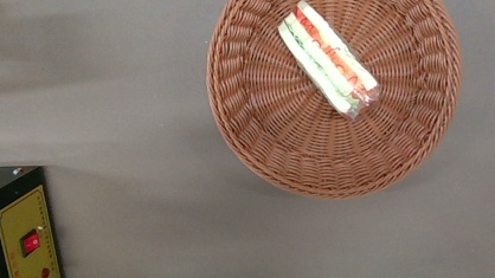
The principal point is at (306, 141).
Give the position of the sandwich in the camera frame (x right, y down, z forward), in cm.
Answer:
(2.2, -9.0, 48.5)
